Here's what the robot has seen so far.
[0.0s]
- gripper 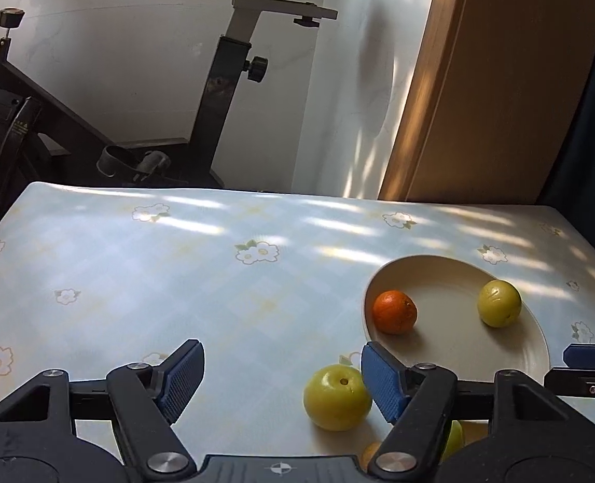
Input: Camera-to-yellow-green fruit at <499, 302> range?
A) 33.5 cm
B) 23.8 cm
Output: A
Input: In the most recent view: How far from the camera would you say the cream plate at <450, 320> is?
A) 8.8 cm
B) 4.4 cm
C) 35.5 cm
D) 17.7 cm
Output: C
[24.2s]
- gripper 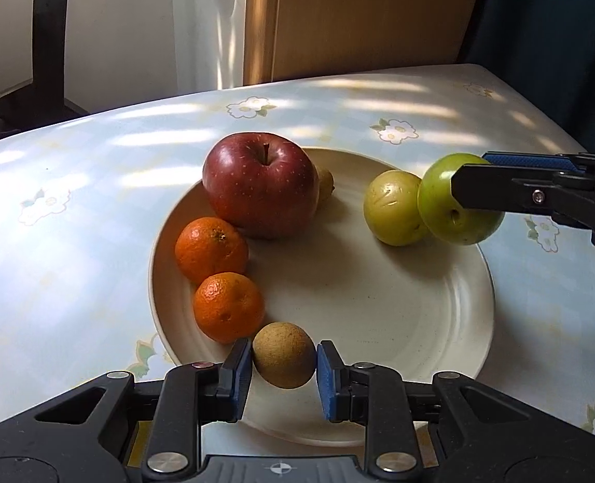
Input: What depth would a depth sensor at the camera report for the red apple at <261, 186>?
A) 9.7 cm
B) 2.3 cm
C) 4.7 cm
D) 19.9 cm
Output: D
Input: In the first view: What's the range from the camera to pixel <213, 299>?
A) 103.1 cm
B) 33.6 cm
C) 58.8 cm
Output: B
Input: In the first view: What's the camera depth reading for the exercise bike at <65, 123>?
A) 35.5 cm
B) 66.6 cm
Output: B
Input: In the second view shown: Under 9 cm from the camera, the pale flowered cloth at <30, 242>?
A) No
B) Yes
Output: A
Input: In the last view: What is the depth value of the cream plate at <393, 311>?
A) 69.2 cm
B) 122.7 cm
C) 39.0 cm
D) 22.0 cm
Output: D
